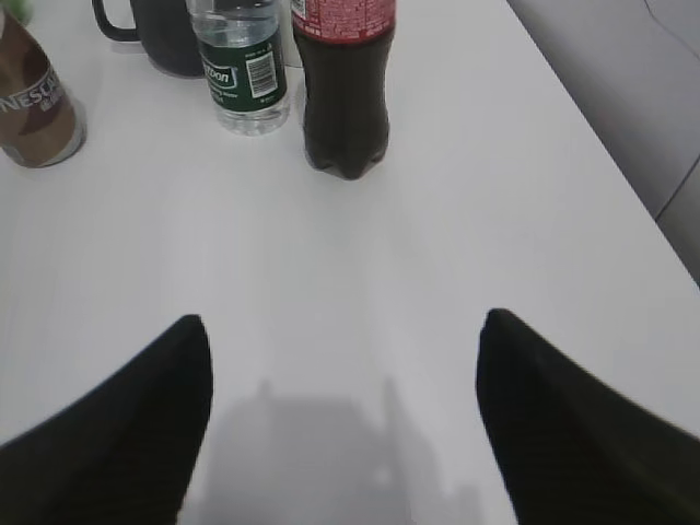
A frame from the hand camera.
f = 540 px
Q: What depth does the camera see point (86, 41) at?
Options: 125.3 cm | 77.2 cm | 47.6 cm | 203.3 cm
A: 47.6 cm
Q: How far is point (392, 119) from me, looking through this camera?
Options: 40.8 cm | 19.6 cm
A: 40.8 cm
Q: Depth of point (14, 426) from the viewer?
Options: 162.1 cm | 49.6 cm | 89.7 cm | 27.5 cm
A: 27.5 cm
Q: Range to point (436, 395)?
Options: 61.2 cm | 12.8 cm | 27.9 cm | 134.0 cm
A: 27.9 cm
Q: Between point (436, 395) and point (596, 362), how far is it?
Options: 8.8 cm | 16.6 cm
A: 8.8 cm
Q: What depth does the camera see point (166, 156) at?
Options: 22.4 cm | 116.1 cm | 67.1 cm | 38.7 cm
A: 38.7 cm
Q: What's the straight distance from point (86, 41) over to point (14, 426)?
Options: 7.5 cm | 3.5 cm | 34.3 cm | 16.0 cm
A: 34.3 cm
